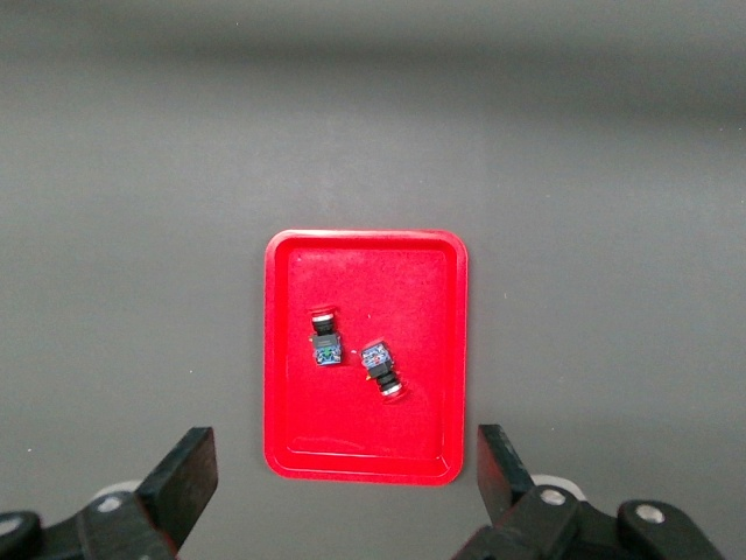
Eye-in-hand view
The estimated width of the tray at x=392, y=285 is 26.6 centimeters.
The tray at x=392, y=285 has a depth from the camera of 61.4 centimeters.
